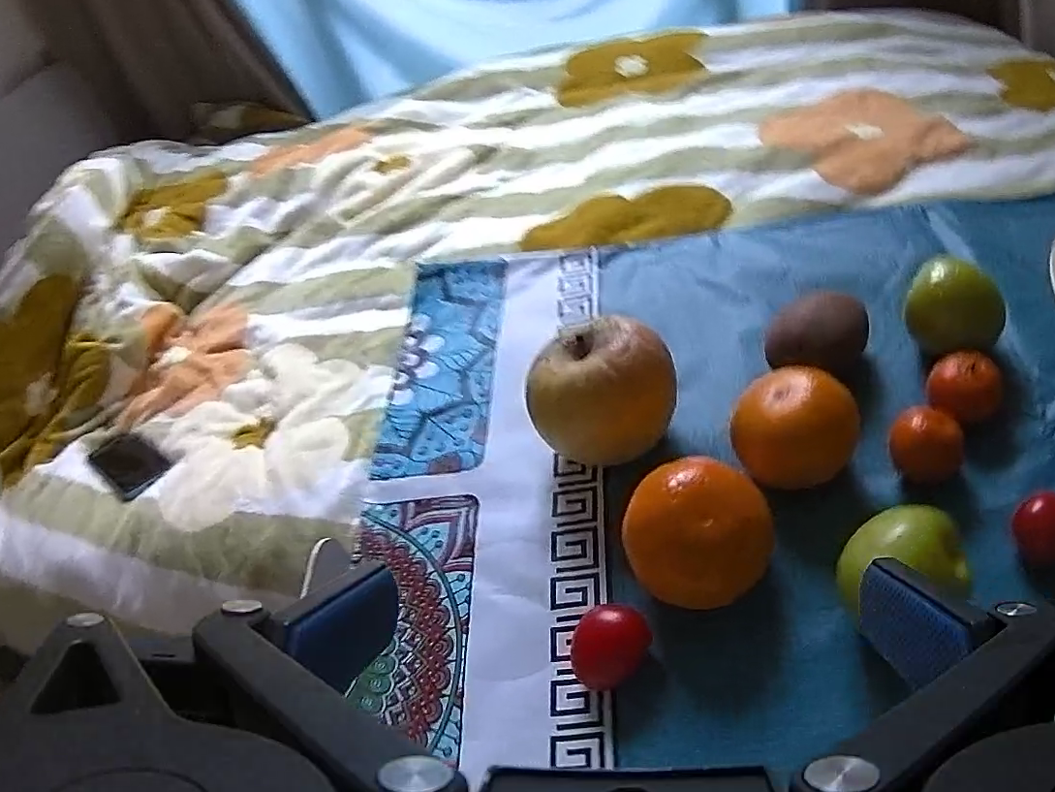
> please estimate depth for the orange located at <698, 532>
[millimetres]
Roughly 276 mm
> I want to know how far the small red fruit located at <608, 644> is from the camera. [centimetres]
Roughly 27.5 cm
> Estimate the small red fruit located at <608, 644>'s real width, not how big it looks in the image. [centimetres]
Roughly 3.0 cm
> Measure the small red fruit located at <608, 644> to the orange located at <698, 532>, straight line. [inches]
Roughly 2.2 in
